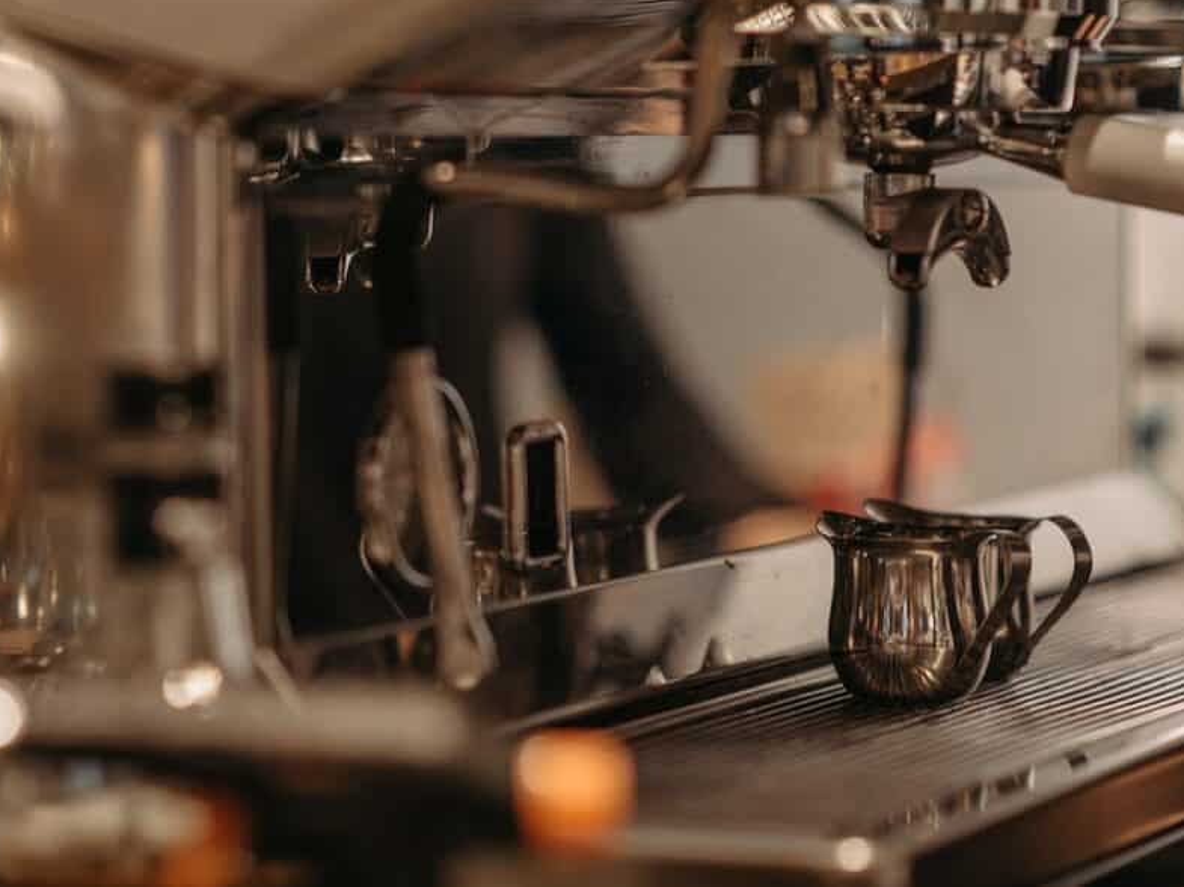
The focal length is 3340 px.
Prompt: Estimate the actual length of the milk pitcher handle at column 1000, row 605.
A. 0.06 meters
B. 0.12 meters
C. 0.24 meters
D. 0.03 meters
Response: A. 0.06 meters

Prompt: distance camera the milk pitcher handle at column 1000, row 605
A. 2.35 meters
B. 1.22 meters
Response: B. 1.22 meters

